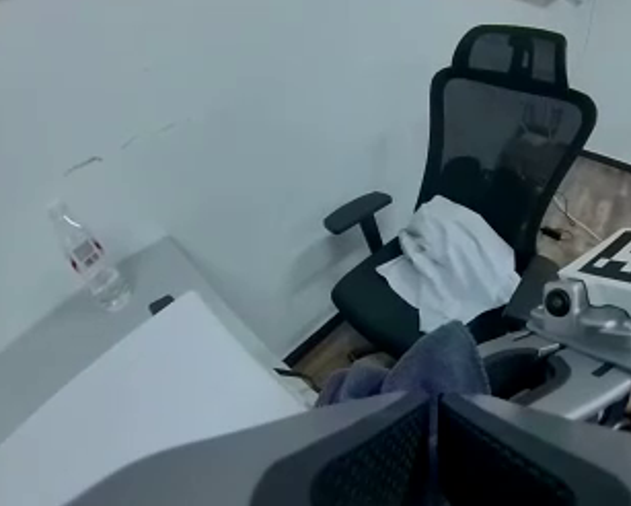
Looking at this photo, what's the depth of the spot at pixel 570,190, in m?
Relative to the camera, the spot at pixel 570,190 sits at a depth of 1.846 meters.

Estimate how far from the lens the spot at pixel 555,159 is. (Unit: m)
From the lens, the spot at pixel 555,159 is about 0.648 meters away.

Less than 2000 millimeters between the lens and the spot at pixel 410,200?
yes

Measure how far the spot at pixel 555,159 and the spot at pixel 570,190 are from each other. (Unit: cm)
The estimated distance from the spot at pixel 570,190 to the spot at pixel 555,159 is 179.8 centimeters.

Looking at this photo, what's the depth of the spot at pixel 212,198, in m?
The camera sees the spot at pixel 212,198 at a depth of 0.814 meters.

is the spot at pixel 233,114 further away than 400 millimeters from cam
yes

